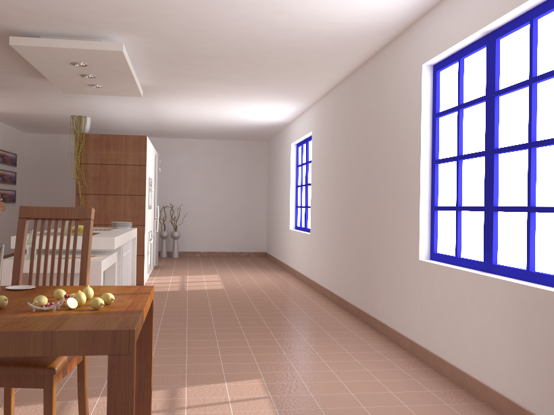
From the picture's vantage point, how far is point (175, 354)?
14.2 ft

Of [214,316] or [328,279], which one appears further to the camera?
[328,279]

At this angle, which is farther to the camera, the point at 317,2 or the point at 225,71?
the point at 225,71

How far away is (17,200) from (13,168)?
716 mm

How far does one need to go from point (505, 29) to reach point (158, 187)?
750 cm

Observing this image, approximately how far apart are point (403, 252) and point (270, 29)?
2065 mm

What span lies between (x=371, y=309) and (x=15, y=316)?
13.5ft

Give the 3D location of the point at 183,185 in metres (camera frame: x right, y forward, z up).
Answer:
(-1.98, 12.72, 0.46)

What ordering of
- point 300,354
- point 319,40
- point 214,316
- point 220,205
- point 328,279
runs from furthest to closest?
point 220,205 → point 328,279 → point 214,316 → point 319,40 → point 300,354

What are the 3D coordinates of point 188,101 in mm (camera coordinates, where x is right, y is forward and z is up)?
(-1203, 8169, 1448)

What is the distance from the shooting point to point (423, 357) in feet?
13.9

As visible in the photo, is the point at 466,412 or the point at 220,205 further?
the point at 220,205

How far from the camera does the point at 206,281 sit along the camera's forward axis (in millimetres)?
8510

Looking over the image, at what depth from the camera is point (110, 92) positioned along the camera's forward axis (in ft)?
22.5

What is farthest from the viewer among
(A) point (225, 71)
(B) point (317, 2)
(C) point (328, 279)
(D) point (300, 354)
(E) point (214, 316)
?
(C) point (328, 279)

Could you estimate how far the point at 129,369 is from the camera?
1.62 m

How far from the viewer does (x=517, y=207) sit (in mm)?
3242

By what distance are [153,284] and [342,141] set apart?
3.34m

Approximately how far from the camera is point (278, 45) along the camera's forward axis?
207 inches

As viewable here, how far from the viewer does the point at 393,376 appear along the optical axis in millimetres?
3866

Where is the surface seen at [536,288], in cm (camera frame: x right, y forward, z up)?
(126, 290, -39)

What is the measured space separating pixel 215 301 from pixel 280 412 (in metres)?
3.70

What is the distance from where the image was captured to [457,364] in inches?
147
